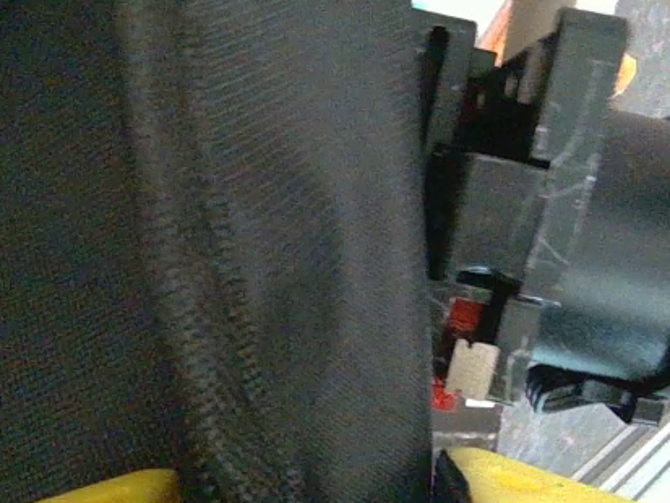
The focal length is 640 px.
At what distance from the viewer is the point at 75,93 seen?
0.114 metres

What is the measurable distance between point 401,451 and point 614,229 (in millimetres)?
56

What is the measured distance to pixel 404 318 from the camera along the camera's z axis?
0.096 m

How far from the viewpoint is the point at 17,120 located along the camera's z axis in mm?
116

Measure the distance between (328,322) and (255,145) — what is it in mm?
26

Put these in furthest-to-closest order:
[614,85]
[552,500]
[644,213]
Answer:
[644,213] → [614,85] → [552,500]

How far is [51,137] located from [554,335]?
0.099 meters

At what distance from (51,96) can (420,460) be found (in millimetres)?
91

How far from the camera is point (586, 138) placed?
92 millimetres

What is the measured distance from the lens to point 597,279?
0.375 ft

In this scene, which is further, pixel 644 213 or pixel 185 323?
pixel 644 213

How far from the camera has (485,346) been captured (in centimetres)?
10.0

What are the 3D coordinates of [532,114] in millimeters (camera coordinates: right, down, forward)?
(29, -20, 95)

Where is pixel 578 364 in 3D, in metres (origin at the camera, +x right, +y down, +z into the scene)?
(0.047, 0.022, 0.125)

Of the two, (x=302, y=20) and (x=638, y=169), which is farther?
(x=638, y=169)

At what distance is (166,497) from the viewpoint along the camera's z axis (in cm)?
7.9

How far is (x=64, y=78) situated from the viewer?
0.378 feet

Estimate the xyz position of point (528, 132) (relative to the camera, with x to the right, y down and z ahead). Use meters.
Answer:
(0.028, -0.017, 0.095)

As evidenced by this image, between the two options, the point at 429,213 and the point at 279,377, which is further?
the point at 429,213

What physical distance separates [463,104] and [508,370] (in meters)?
0.051

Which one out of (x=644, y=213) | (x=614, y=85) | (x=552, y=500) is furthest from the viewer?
(x=644, y=213)

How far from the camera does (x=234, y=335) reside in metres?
0.081

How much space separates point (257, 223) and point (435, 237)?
30 millimetres
